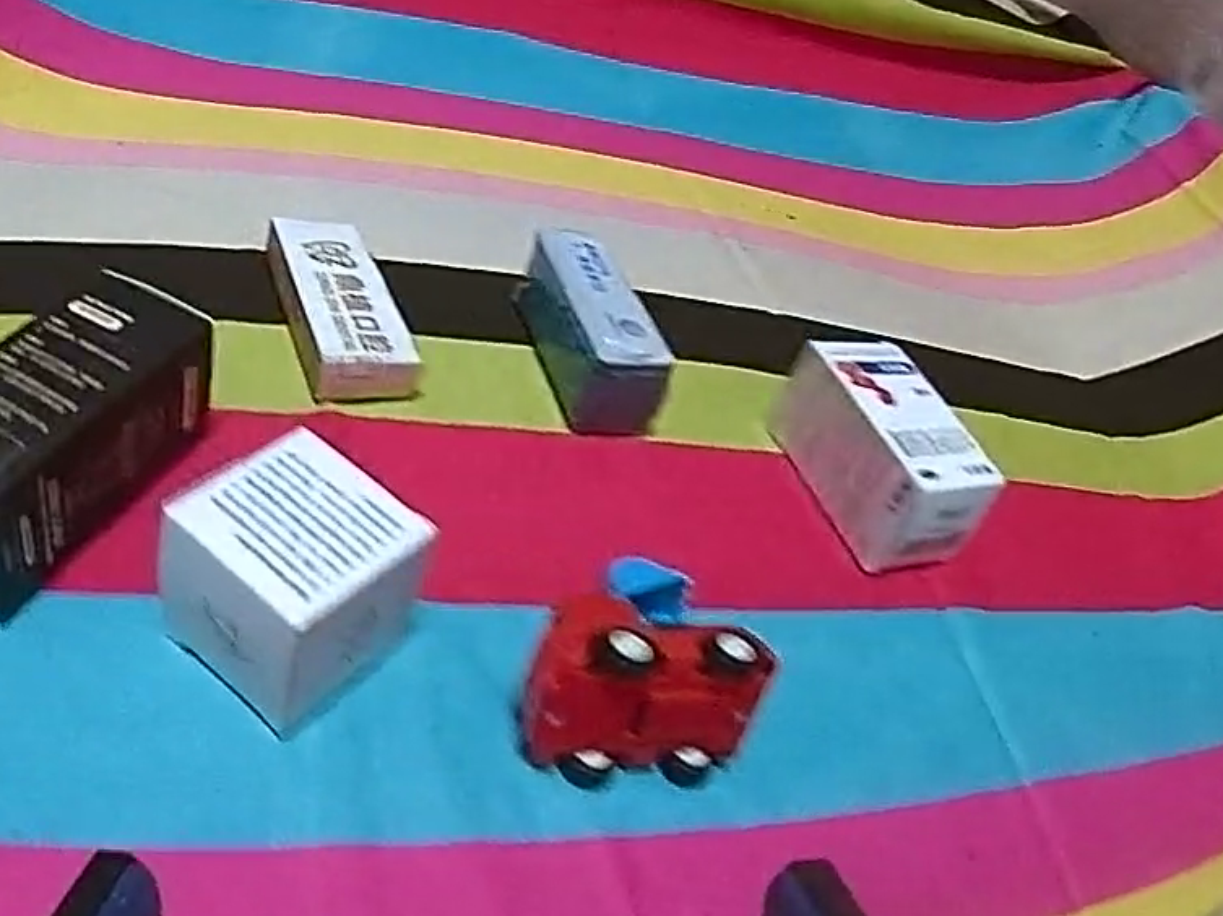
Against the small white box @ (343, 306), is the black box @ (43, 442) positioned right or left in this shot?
left
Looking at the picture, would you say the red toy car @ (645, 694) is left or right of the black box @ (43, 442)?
right
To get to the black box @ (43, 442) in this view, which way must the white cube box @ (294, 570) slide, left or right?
left
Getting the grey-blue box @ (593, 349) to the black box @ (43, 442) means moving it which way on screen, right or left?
left
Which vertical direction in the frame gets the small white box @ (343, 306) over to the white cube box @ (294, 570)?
down
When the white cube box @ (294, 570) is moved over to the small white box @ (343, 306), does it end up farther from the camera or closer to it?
farther
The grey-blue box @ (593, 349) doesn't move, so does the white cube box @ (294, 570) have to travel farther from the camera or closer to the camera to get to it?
farther
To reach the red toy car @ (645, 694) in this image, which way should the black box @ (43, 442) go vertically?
down
